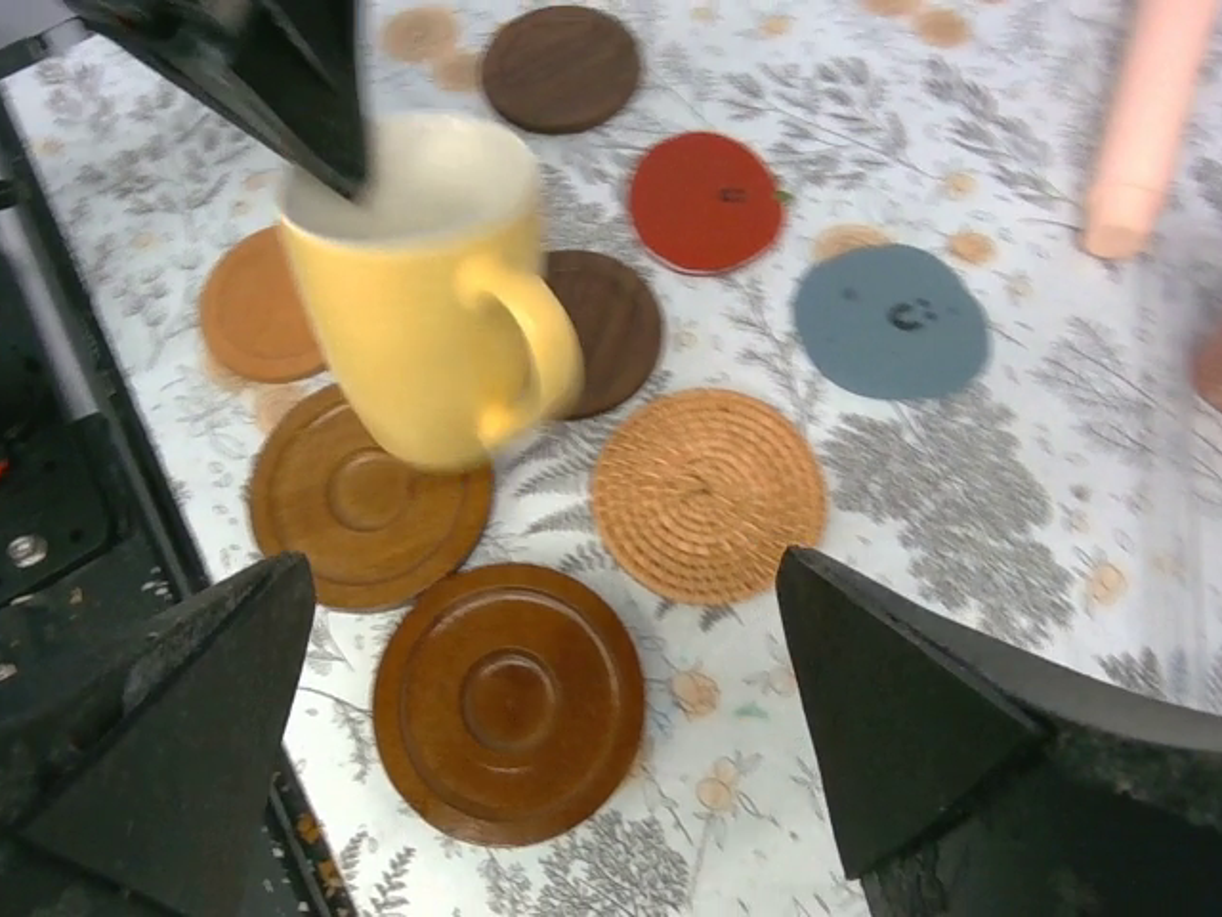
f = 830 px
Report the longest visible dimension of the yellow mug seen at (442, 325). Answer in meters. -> roughly 0.118m
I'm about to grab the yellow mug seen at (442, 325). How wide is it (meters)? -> roughly 0.071m
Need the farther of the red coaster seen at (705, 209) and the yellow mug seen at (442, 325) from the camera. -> the red coaster
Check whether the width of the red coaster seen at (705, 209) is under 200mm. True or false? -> true
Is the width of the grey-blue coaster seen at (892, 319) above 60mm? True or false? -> true
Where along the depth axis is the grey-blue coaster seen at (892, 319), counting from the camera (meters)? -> roughly 0.383m
